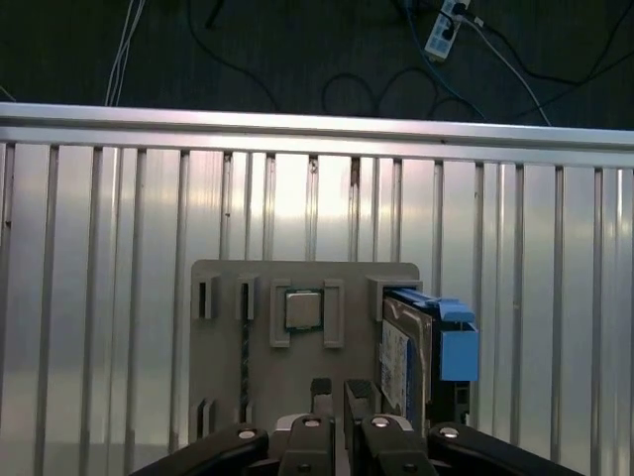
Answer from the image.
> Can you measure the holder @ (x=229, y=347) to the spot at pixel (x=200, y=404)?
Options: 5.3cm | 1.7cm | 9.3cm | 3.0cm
5.3cm
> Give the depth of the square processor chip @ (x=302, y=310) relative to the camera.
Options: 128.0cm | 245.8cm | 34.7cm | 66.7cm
34.7cm
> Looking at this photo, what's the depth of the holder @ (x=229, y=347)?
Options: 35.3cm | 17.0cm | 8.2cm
35.3cm
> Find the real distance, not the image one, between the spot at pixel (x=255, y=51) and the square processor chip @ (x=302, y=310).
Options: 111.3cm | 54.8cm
111.3cm
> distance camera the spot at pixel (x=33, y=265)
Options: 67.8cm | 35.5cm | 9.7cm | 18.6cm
35.5cm
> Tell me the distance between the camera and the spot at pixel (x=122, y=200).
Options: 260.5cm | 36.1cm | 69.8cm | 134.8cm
36.1cm
